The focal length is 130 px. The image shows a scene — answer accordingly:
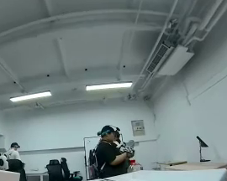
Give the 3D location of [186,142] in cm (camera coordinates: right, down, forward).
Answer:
(196.6, 117.8, 315.7)

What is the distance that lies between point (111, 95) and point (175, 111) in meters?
2.067

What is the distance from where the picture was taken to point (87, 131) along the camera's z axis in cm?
413.2

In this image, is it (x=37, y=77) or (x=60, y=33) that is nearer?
(x=60, y=33)

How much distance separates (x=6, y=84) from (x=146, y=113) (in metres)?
4.844

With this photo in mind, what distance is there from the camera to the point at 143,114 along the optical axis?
4.802 meters

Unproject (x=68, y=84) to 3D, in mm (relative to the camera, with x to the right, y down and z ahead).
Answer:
(-1253, -224, 3592)

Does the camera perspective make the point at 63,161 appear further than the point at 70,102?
No

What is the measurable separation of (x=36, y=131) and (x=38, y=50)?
2.796m

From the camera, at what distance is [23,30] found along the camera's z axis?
2137 mm

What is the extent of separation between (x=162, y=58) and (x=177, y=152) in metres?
2.456

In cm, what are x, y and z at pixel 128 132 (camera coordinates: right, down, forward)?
(55.5, 139.6, 439.0)

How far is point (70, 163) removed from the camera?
3517 mm

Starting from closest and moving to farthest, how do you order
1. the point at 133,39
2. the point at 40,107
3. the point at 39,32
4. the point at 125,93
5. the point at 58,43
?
the point at 39,32
the point at 58,43
the point at 133,39
the point at 40,107
the point at 125,93

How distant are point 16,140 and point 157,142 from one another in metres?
5.210

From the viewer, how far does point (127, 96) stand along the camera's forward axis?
4.731m

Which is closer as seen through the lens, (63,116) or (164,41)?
(164,41)

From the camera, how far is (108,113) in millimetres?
4569

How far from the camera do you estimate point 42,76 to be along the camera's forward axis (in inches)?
133.69

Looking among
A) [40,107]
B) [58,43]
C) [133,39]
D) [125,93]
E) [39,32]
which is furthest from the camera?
[125,93]

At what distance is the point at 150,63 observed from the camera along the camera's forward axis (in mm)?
3233

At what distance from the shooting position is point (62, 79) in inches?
139.31

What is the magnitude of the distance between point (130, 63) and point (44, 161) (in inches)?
163.16
